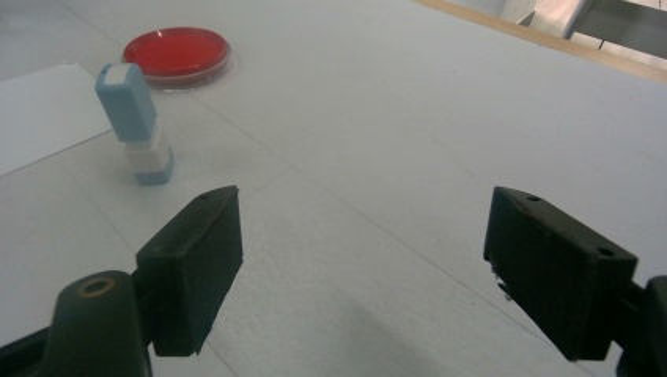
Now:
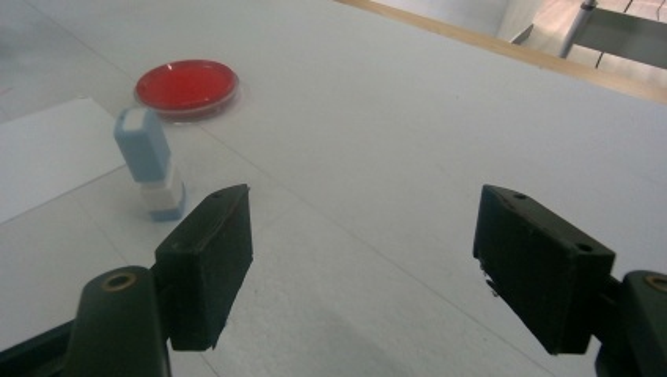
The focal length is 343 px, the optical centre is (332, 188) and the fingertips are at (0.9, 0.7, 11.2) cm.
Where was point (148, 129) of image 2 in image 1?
[132, 84]
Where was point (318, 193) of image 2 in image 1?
[309, 161]
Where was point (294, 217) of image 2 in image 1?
[284, 183]
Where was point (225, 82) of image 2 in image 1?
[217, 50]
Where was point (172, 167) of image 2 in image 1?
[158, 128]
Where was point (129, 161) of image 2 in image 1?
[112, 118]
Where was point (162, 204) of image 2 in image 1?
[148, 167]
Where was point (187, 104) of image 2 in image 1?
[177, 70]
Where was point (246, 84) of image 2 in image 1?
[238, 53]
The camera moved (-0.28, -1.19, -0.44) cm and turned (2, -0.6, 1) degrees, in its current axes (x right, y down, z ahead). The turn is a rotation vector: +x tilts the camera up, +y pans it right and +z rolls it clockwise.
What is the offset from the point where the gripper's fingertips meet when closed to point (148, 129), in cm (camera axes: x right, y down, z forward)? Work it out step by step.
In image 1: (132, 84)
Lens distortion: small
Without the rotation = (132, 84) rotated by (-2, 0.6, -1) degrees = (137, 101)
Disparity in y = 101 - 129 = -28 px
Pixels from centre = 101 - 188 = -87 px
Depth = (focal length * move down - pixels from centre * move ahead) / disparity = (343 * (-1.19) - (-87) * (-0.44)) / (-28) = (-408.17 - 38.28) / (-28) = -446.45 / (-28) = 15.9 cm
Right of the camera = (x - centre x) * depth / focal length = (148 - 332) * 15.9 / 343 = -8.5 cm
Down from the camera = (y - centre y) * depth / focal length = (129 - 188) * 15.9 / 343 = -2.7 cm
Offset = (right, down, depth) - fingertips = (-8.5, -2.7, 15.9) - (0.9, 0.7, 11.2) = (-9.4, -3.4, 4.7) cm
Between the fingers? no
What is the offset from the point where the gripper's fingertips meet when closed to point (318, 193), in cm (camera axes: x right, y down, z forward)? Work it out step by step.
In image 1: (309, 161)
Lens distortion: small
Without the rotation = (309, 161) rotated by (-2, 0.6, -1) degrees = (312, 173)
Disparity in y = 173 - 193 = -20 px
Pixels from centre = 173 - 188 = -15 px
Depth = (focal length * move down - pixels from centre * move ahead) / disparity = (343 * (-1.19) - (-15) * (-0.44)) / (-20) = (-408.17 - 6.6) / (-20) = -414.77 / (-20) = 20.7 cm
Right of the camera = (x - centre x) * depth / focal length = (318 - 332) * 20.7 / 343 = -0.8 cm
Down from the camera = (y - centre y) * depth / focal length = (193 - 188) * 20.7 / 343 = 0.3 cm
Offset = (right, down, depth) - fingertips = (-0.8, 0.3, 20.7) - (0.9, 0.7, 11.2) = (-1.7, -0.4, 9.5) cm
Between the fingers? no
